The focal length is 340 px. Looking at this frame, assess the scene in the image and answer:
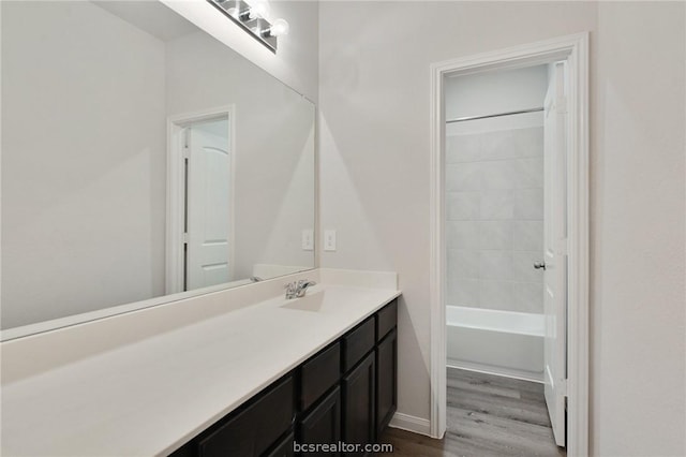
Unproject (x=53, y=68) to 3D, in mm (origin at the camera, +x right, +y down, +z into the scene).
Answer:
(-781, -432, 911)

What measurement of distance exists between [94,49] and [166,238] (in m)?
0.62

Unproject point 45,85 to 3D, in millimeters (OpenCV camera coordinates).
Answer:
(-789, -380, 897)

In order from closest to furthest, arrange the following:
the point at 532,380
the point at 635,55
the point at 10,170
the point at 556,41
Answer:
the point at 10,170 → the point at 635,55 → the point at 556,41 → the point at 532,380

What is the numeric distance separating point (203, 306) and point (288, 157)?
3.35ft

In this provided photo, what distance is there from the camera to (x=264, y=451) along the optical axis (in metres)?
0.88

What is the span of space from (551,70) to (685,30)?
1387 mm

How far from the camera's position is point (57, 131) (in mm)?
922

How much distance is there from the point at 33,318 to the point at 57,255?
0.17 meters

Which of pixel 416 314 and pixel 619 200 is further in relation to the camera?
pixel 416 314

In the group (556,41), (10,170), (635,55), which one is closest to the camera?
(10,170)

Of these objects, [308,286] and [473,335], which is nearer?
[308,286]

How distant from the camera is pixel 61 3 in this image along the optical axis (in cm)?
93

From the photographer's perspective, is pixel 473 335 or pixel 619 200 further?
pixel 473 335

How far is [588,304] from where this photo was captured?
159 cm

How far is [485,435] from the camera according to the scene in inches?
75.2

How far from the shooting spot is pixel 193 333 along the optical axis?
1.20 m

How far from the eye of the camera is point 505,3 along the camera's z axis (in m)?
1.77

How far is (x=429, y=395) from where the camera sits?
6.31 ft

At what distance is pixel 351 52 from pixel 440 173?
3.24 ft

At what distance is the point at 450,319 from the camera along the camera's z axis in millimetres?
3234

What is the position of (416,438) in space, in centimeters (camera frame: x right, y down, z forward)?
(41, 118, 190)

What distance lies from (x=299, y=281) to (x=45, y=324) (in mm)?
1156
